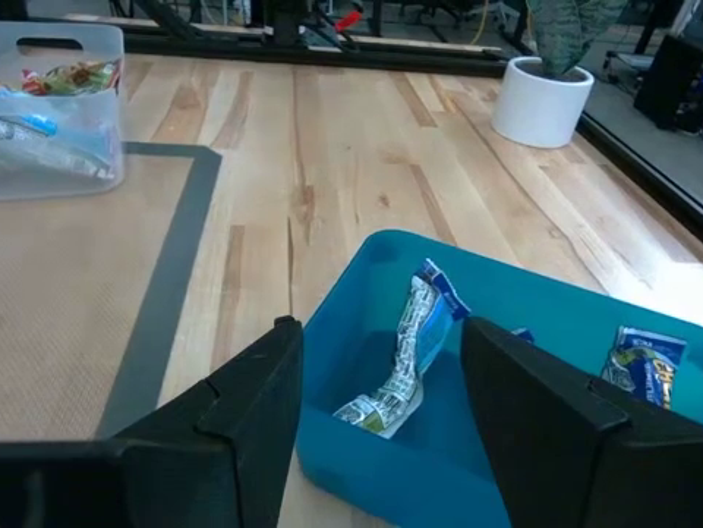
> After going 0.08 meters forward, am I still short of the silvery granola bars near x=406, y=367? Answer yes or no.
yes
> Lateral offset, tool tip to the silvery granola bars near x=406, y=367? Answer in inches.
right: 0.7 inches
